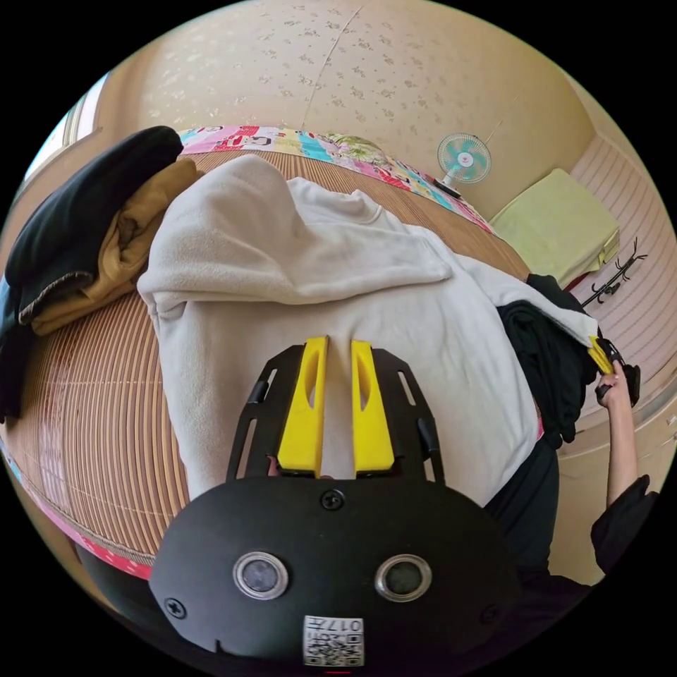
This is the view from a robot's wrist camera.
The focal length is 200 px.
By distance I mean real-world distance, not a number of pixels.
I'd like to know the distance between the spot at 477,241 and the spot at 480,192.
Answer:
1339 mm
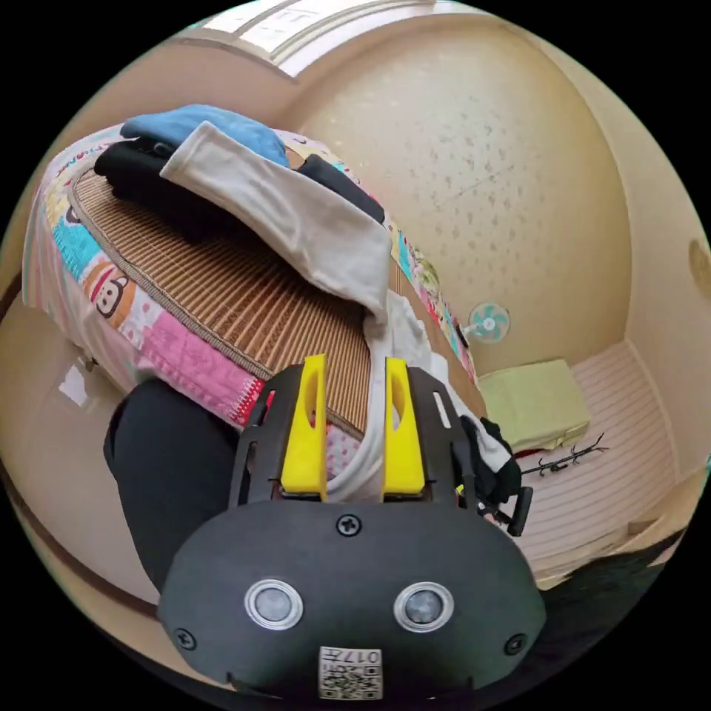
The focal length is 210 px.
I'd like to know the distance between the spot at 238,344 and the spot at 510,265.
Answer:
2023 mm
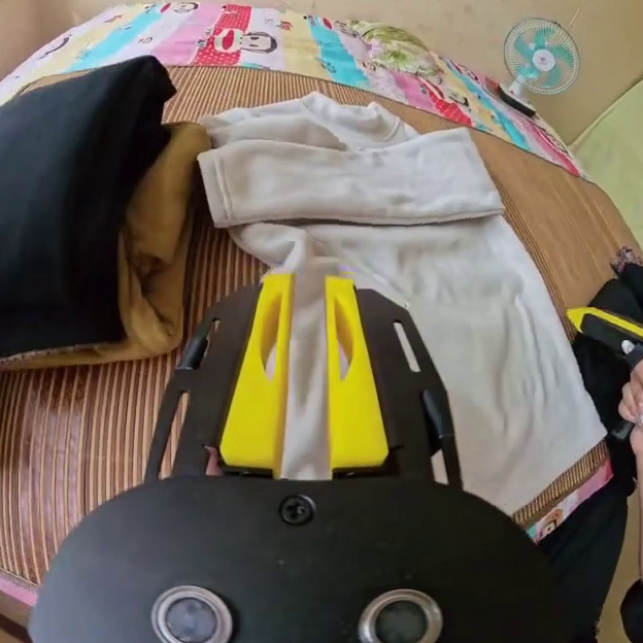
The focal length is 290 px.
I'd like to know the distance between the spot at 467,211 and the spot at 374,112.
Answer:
233 mm
